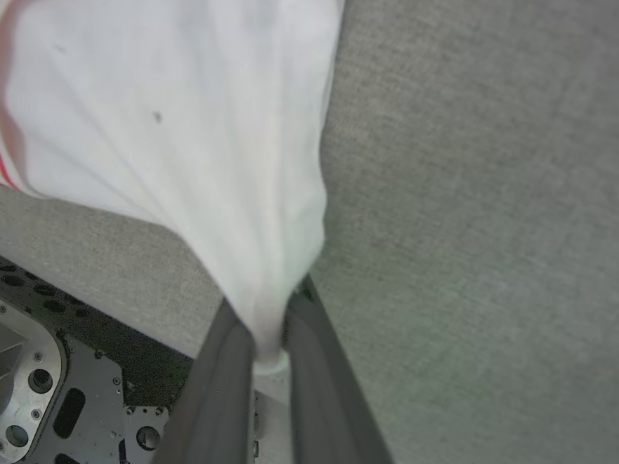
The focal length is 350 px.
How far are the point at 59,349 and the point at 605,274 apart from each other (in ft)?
1.392

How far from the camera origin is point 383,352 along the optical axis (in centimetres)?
12.1

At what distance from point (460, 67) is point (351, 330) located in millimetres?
91

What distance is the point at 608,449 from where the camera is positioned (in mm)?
127

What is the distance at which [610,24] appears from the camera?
0.357 feet

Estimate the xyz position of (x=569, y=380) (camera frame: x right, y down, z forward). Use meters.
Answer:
(0.087, 0.050, 0.123)

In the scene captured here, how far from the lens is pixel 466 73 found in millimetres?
110

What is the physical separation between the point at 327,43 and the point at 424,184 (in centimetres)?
5.3

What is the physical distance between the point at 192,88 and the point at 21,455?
0.447 m

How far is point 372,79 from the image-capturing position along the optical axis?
0.110 m

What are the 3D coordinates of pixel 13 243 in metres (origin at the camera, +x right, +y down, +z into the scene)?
(-0.125, 0.005, 0.129)

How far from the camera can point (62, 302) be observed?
1.172 ft

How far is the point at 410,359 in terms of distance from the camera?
0.121m

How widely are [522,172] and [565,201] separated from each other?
0.054 feet

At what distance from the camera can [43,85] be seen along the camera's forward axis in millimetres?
99

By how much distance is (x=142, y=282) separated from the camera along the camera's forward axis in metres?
0.126

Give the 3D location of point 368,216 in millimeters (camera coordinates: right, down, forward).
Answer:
(19, -5, 116)

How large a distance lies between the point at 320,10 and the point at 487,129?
0.205 feet
